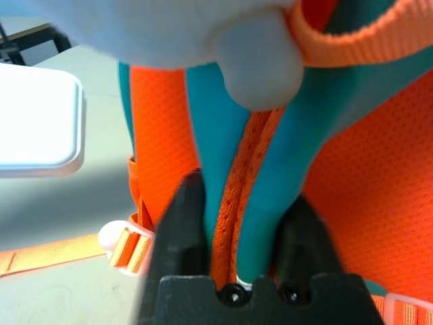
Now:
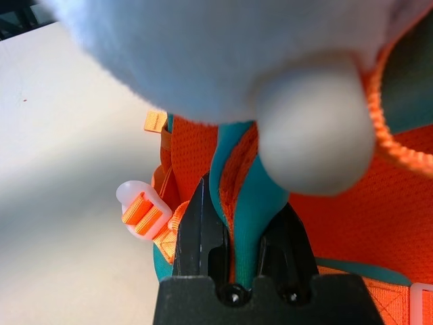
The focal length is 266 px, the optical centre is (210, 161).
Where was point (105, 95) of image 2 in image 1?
out of view
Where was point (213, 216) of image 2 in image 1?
on the gripper
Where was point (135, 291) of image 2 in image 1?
out of view
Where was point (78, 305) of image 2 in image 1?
out of view
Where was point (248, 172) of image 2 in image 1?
moved
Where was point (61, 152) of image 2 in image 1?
out of view
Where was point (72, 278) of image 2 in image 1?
out of view
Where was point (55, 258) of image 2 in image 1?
out of view
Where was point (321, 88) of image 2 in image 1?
out of view
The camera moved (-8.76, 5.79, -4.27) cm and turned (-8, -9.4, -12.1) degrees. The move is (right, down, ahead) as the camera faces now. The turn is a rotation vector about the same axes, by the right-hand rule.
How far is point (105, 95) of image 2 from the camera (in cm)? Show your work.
Same point in image 1: out of view, so can't triangulate
Depth ≈ 39.3 cm
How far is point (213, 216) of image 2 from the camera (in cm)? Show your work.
Same point in image 1: it moves with the camera, so can't triangulate
Depth ≈ 8.8 cm
